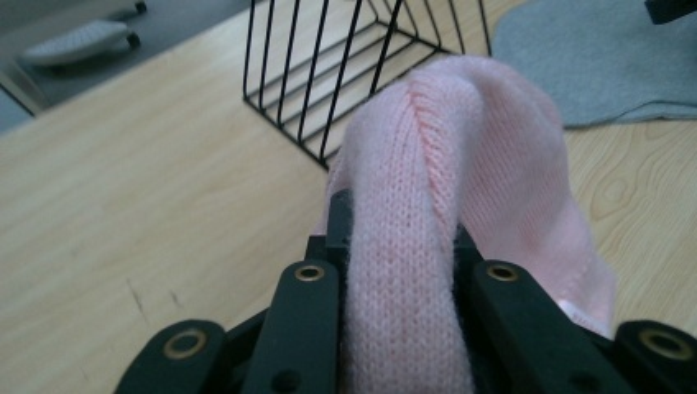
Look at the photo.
(1) depth of the spot at x=513, y=56
Measure in cm. Roughly is fine.
Solution: 35
(2) Quick one: the spot at x=255, y=156 or the spot at x=96, y=107, which is farther out from the camera?
Solution: spot at x=96, y=107
(3) What's the camera depth reading for the spot at x=600, y=22, in cm? Roughly is fine.
Solution: 37
(4) Need depth of the spot at x=290, y=79 from the camera. Measure in cm. Roughly is fine.
Solution: 37
